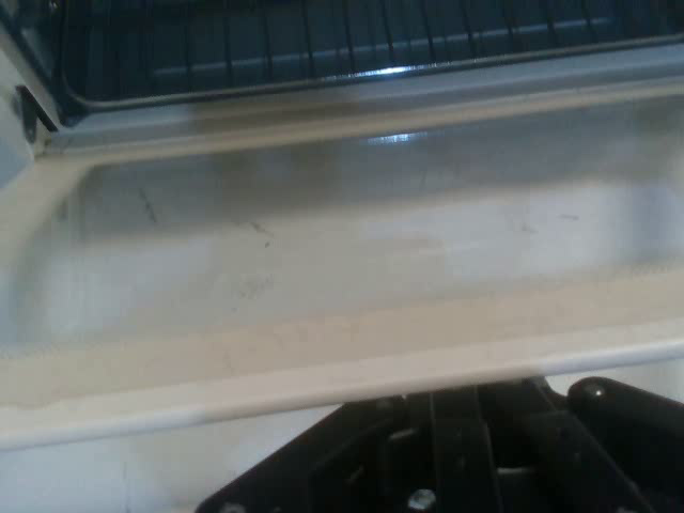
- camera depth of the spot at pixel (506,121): 15.2 in
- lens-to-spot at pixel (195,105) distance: 14.8 in
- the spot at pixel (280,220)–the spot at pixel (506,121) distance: 5.8 in
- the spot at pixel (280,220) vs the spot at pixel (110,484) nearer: The spot at pixel (110,484)
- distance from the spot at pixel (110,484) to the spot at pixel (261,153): 7.7 in
